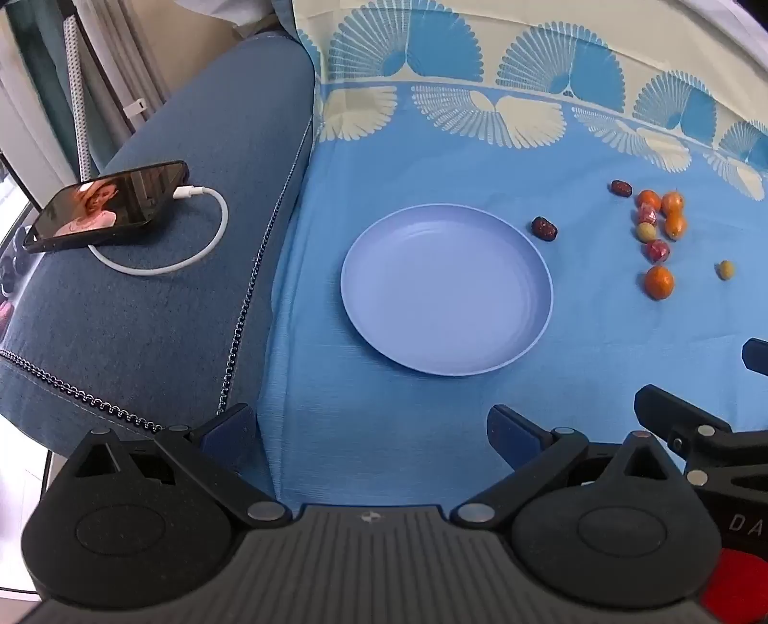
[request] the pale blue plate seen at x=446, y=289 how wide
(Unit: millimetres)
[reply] 200 mm
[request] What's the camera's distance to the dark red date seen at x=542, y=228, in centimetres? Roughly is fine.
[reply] 37 cm
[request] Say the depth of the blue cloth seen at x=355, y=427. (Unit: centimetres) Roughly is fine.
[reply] 28 cm
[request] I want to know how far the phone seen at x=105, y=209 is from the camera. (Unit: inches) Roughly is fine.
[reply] 8 in
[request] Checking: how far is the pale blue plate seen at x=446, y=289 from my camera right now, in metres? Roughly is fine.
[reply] 0.34 m
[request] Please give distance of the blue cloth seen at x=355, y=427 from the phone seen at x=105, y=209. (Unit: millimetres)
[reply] 263 mm
